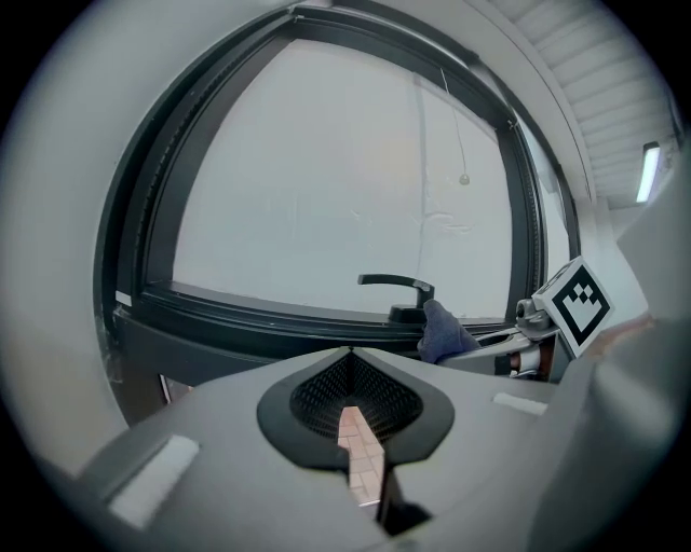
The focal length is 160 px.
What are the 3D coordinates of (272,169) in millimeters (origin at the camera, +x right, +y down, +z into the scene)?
(-115, -160, 215)

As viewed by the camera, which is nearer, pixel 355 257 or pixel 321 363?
pixel 321 363

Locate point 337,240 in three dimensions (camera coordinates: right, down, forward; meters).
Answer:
(-0.014, -0.048, 0.243)

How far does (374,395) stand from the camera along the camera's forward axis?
80 millimetres

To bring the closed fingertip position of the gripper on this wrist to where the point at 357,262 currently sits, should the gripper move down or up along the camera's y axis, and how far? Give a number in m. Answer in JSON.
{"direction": "up", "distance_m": 0.069}

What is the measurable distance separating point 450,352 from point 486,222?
386 millimetres

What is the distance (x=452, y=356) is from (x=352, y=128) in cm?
38.4

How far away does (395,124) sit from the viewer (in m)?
0.269

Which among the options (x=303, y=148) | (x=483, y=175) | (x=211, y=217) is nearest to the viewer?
(x=211, y=217)

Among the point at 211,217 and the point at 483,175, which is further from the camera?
the point at 483,175

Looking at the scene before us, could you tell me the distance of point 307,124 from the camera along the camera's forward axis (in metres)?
0.225

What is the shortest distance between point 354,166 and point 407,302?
25.3 centimetres

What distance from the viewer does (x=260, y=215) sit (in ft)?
0.703

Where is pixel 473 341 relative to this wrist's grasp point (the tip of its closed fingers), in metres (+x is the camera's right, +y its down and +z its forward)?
(0.136, 0.025, 0.040)

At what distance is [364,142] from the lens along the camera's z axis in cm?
25.2

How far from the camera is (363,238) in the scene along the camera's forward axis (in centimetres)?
25.3

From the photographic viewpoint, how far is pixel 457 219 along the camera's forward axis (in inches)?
12.10

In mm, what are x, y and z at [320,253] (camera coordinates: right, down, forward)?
(-39, -27, 237)

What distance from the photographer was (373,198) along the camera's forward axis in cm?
25.7

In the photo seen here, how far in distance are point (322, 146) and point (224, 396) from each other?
12.76 inches

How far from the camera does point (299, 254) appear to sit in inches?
9.05

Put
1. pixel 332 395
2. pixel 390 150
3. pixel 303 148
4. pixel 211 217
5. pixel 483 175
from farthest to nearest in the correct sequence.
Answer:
pixel 483 175, pixel 390 150, pixel 303 148, pixel 211 217, pixel 332 395

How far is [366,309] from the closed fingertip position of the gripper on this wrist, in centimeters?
15.0

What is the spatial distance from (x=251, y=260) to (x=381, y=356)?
210 mm

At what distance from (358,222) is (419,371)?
22.2 centimetres

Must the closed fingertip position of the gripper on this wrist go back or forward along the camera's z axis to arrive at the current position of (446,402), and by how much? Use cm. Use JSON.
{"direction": "back", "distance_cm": 6.3}

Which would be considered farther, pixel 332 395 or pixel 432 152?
pixel 432 152
